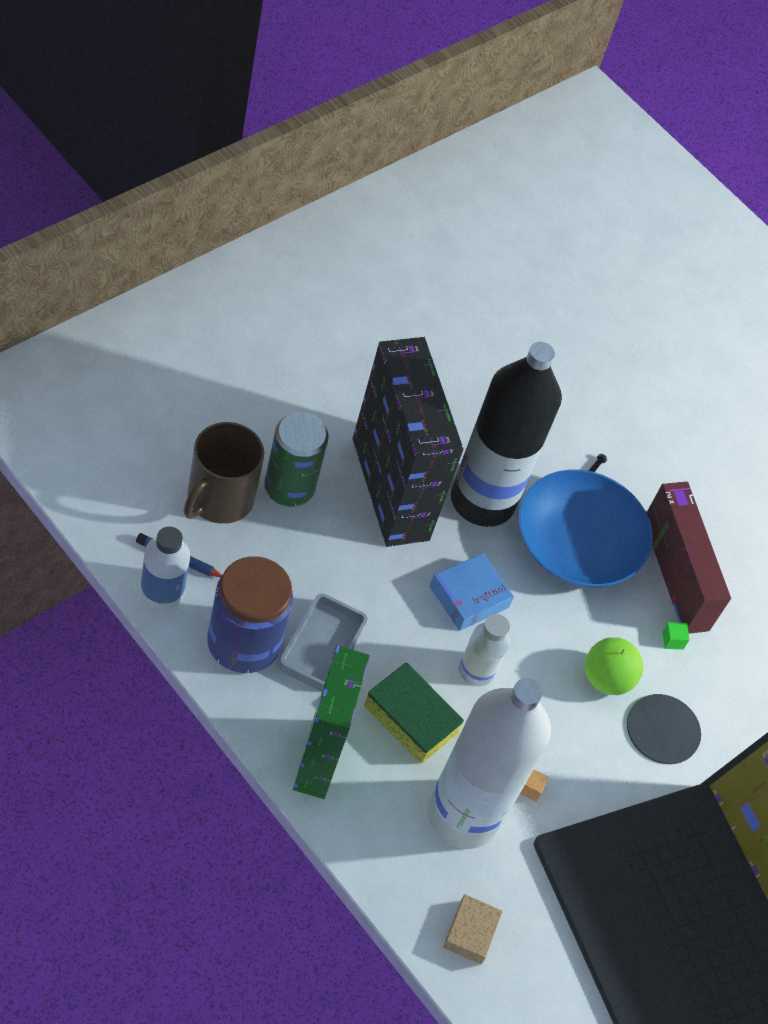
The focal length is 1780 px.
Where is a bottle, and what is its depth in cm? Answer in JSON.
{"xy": [507, 438], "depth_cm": 214.4}
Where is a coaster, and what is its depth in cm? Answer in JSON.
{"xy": [664, 729], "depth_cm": 218.0}
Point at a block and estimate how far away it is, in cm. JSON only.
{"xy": [534, 785], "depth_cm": 208.4}
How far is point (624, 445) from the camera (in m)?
2.416
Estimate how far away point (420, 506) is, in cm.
219.4
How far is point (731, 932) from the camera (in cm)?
203.9
